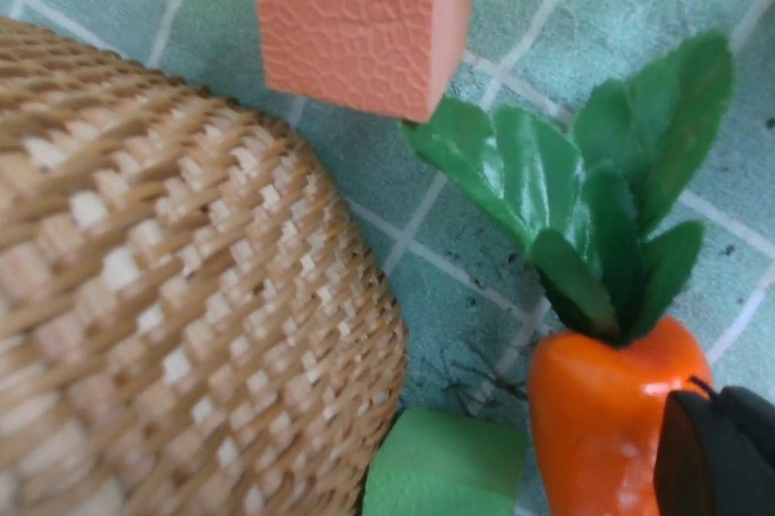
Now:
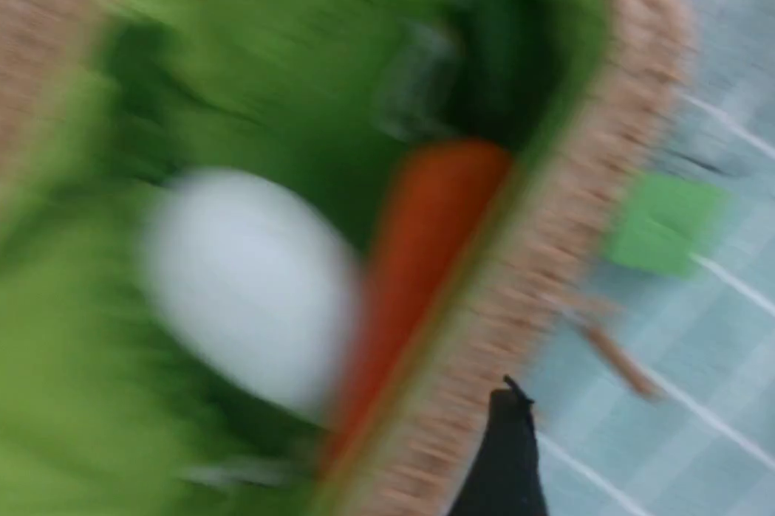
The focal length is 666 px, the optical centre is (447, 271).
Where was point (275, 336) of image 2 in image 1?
out of view
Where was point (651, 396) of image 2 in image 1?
out of view
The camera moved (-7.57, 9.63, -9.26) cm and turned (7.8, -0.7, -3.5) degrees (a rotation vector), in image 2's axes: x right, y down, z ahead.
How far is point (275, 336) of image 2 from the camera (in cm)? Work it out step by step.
Match in image 1: out of view, so can't triangulate
Estimated depth ~ 21.7 cm
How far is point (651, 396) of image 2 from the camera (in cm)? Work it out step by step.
Match in image 1: out of view, so can't triangulate
Estimated depth ~ 27.6 cm
